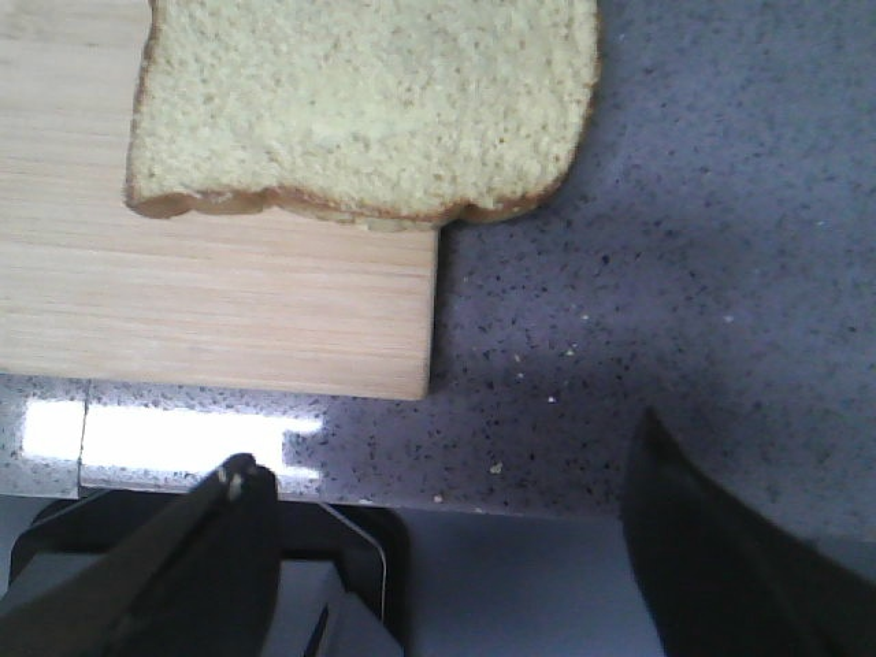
fingertips to the wooden cutting board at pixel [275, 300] ... 12 cm.
TCP to the bread along tool axis ... 12 cm.
jaw alignment to the bread ... Left by 2 cm, up by 6 cm.
